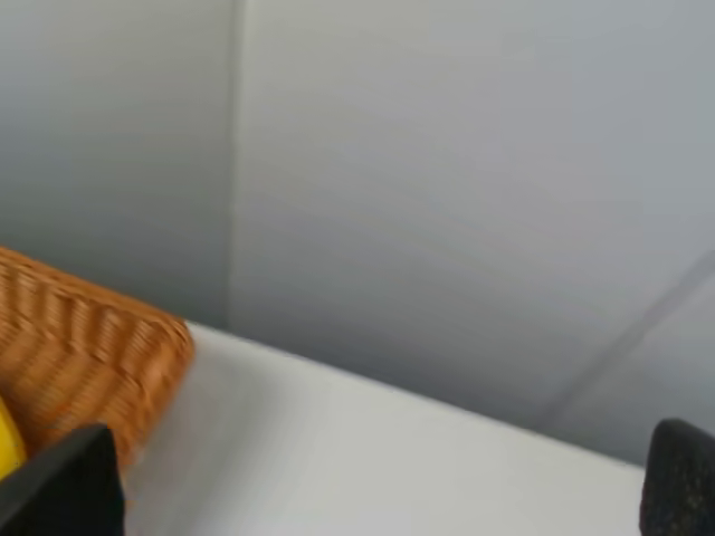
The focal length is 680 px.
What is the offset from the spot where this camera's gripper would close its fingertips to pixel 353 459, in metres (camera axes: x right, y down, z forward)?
(-0.008, 0.123, 0.426)

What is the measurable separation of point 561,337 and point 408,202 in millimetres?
188

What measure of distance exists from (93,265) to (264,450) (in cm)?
37.8

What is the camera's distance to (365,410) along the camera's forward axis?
571 millimetres

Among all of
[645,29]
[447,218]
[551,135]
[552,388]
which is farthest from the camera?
[552,388]

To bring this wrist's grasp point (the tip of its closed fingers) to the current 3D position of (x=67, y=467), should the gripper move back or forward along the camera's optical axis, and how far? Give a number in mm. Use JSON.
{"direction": "back", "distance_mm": 21}

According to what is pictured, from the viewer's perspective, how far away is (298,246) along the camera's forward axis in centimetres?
63.5

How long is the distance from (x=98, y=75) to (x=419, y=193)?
0.911 ft

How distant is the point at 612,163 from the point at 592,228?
2.39 inches

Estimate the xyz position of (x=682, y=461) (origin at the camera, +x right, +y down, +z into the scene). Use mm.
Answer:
(48, 29, 103)

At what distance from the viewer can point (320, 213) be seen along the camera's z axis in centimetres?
59.0

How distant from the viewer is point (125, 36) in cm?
52.0

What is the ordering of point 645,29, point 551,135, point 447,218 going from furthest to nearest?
point 447,218
point 551,135
point 645,29

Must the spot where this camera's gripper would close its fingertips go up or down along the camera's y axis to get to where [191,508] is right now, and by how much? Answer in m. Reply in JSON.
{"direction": "down", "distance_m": 0.147}

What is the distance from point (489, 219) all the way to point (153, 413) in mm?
285

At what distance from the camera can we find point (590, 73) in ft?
1.34

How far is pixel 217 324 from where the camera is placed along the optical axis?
0.80 meters

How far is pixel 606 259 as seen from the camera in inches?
20.30

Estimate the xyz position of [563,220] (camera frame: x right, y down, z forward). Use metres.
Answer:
(0.149, -0.036, 0.501)

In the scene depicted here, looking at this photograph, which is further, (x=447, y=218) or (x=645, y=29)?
(x=447, y=218)

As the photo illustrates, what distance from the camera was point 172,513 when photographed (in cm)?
50.3

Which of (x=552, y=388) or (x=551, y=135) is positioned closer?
(x=551, y=135)

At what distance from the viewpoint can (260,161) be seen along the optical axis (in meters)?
0.56

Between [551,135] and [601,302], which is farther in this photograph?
[601,302]

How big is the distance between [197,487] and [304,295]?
0.23 meters

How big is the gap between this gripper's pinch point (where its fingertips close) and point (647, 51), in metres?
0.35

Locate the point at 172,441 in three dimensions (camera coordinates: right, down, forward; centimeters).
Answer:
(-14.5, 13.4, 53.1)
